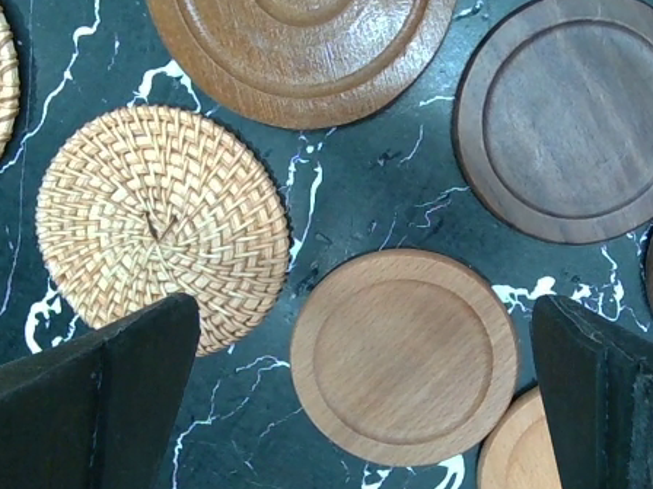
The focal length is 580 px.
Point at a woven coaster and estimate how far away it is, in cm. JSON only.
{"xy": [158, 205], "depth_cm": 21.6}
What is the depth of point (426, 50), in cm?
19.7
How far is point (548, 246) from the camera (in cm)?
21.9
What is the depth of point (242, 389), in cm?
23.6
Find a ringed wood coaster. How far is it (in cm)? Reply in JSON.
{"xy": [404, 364], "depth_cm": 22.4}
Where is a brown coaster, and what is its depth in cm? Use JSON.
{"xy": [300, 0], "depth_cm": 19.9}
